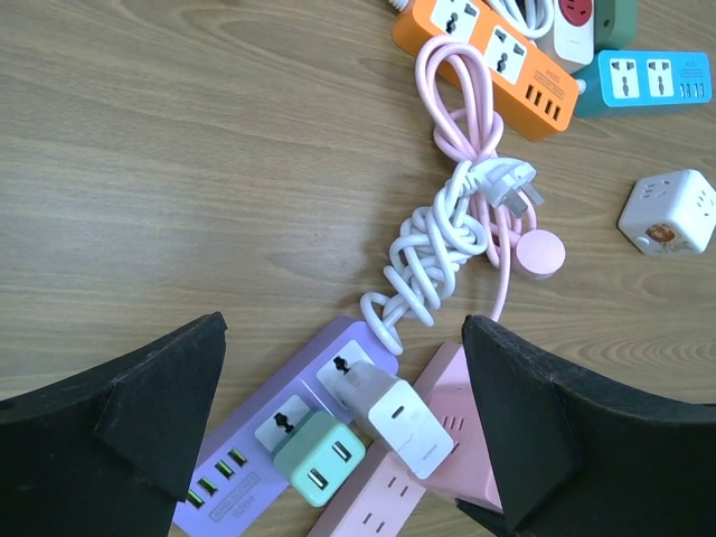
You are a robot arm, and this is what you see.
1. Sweeping the pink power strip near (378, 497) farther from the white plug adapter near (667, 217): fingers go on which side of the pink power strip near (378, 497), right or left, in the camera view?
right
2. With x counting up from the image's left edge, would assigning the pink power strip near (378, 497)'s x to the white plug adapter near (667, 217) by mistake give an x that is too small or too large?
too small
3. Sorting by position in the frame with the lowest in the image listed first, which of the pink power strip near (378, 497) or the white plug adapter near (667, 217) comes first?
the pink power strip
